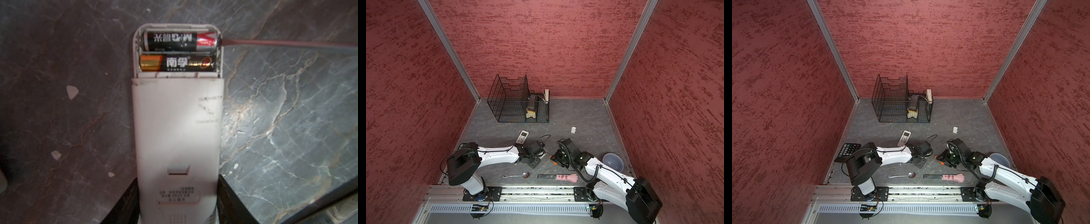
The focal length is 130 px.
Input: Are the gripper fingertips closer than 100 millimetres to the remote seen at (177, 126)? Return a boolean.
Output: true
